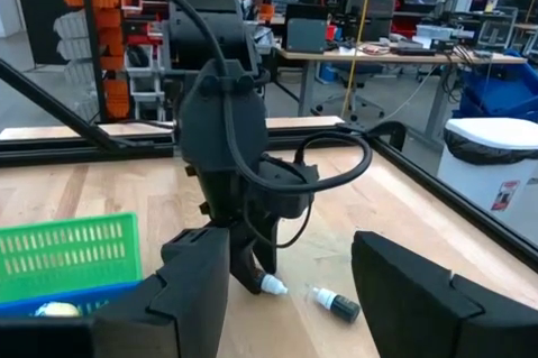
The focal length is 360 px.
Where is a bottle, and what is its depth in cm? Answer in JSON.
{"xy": [344, 308], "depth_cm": 34.9}
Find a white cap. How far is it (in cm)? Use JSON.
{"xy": [271, 284], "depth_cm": 37.4}
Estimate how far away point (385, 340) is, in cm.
8.4
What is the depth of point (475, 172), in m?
1.59
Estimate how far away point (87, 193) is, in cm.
52.8
